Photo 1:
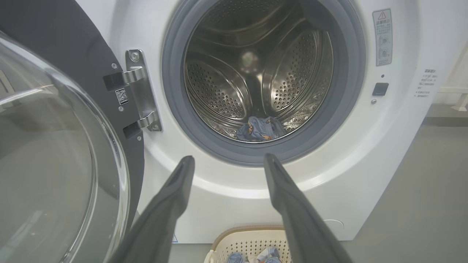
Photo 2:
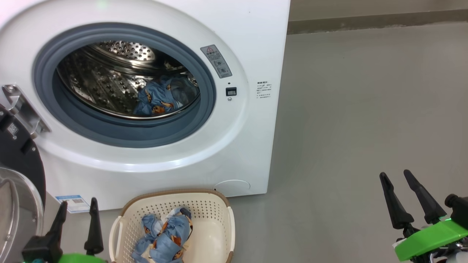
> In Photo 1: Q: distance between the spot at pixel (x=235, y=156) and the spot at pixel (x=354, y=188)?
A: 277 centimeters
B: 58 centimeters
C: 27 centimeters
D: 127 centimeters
C
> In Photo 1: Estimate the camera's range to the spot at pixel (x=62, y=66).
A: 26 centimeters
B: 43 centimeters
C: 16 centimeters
C
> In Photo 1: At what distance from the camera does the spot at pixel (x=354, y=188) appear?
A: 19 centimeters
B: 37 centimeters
B
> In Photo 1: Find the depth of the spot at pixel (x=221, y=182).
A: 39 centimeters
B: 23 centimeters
A
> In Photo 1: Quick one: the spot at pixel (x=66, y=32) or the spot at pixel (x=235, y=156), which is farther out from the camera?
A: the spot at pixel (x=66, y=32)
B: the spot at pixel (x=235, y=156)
B
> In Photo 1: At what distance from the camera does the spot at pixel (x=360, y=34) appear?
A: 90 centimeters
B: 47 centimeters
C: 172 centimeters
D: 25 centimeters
D
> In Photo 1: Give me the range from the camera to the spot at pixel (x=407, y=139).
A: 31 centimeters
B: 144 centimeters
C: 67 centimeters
A
